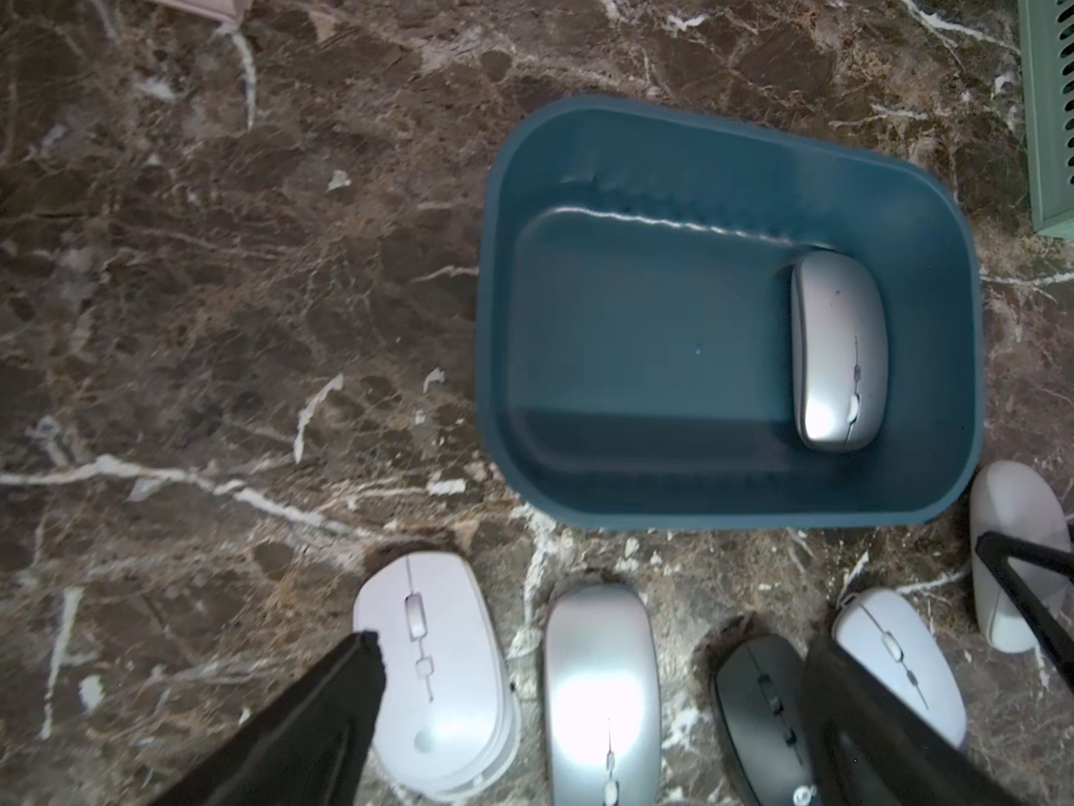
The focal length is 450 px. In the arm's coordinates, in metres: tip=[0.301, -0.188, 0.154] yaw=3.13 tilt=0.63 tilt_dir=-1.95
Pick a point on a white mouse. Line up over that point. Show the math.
White mouse: at (881, 633)
Where the gripper would land: (516, 541)
Gap right in the image ≈ 0.203 m
Gap up in the image ≈ -0.053 m
Image right, in the arm's axes = (cos(yaw), sin(yaw)) = (cos(3.13), sin(3.13)) = (-1.000, 0.012)
Image up, in the arm's axes = (-sin(yaw), cos(yaw)) = (-0.012, -1.000)
Move = gap right × image right + gap up × image up = 0.203 × (-1.000, 0.012) + (-0.053) × (-0.012, -1.000) = (-0.202, 0.055) m
Goal = tip + move = (0.301, -0.188) + (-0.202, 0.055) = (0.099, -0.133) m
Length of the move = √((-0.202)² + 0.055²) = 0.209 m
Lined up to begin with (within 0.02 m)? 0.209 ≥ 0.02, so no
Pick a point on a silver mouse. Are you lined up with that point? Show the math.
Silver mouse: at (837, 309)
Where the gripper would land: (516, 541)
Gap right in the image ≈ 0.172 m
Gap up in the image ≈ 0.117 m
Image right, in the arm's axes = (cos(yaw), sin(yaw)) = (cos(3.13), sin(3.13)) = (-1.000, 0.012)
Image up, in the arm's axes = (-sin(yaw), cos(yaw)) = (-0.012, -1.000)
Move = gap right × image right + gap up × image up = 0.172 × (-1.000, 0.012) + 0.117 × (-0.012, -1.000) = (-0.173, -0.115) m
Goal = tip + move = (0.301, -0.188) + (-0.173, -0.115) = (0.128, -0.303) m
Length of the move = √((-0.173)² + (-0.115)²) = 0.208 m
Lined up (within 0.02 m)? 0.208 ≥ 0.02, so no
